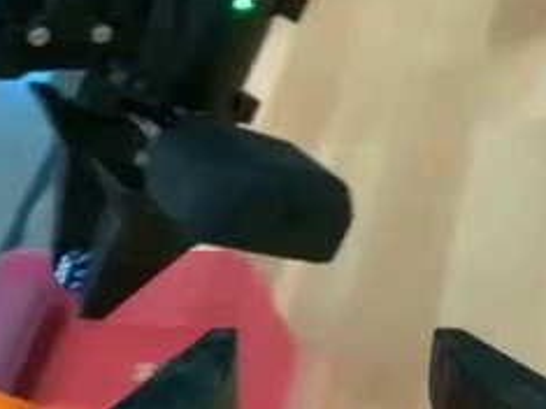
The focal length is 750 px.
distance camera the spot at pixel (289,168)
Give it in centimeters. Looks like 20.7 centimeters.
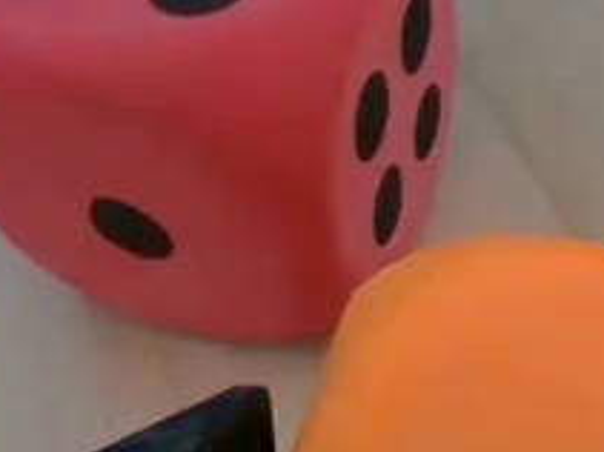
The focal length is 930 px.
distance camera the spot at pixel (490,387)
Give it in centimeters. Looks like 8.8 centimeters.
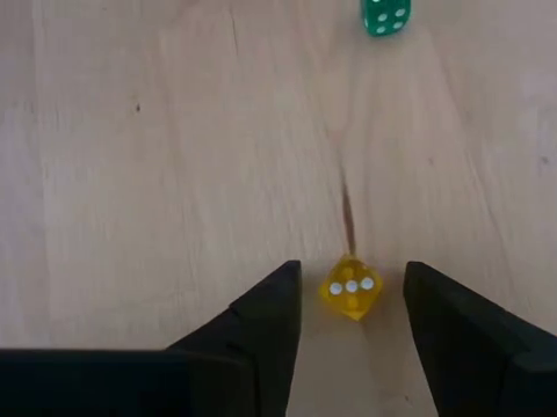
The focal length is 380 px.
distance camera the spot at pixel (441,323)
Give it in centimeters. Looks like 7.8 centimeters.
